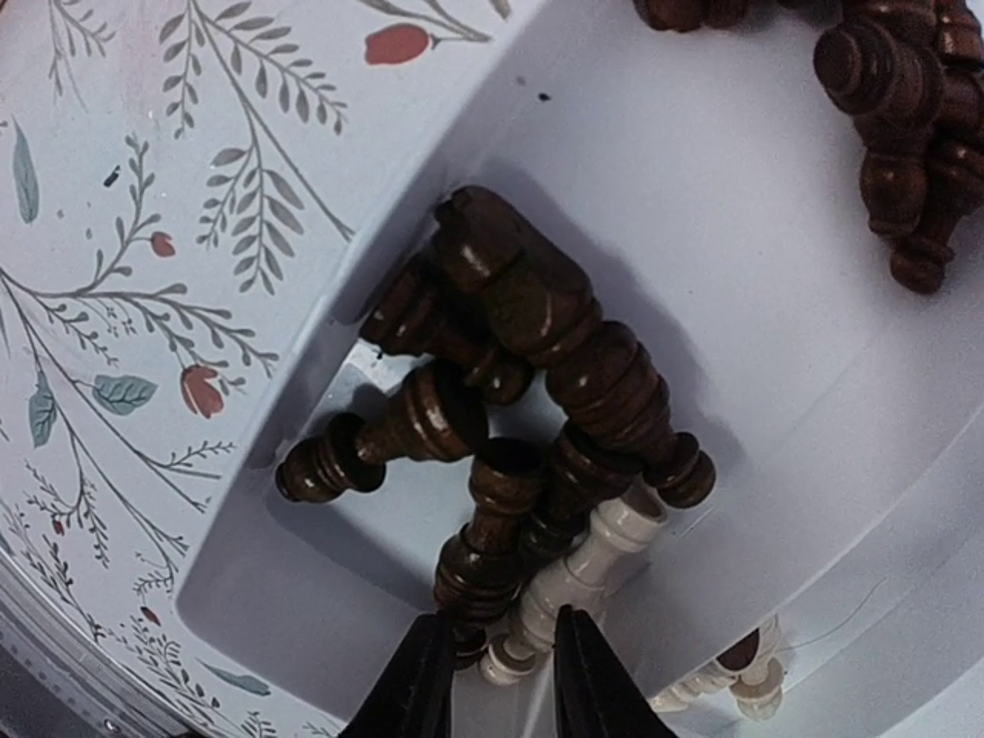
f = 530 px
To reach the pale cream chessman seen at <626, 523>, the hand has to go right.
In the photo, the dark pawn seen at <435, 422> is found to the left of the gripper.
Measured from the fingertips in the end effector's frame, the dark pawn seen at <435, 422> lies 1.0 cm to the left, 4.5 cm up and 0.7 cm forward.
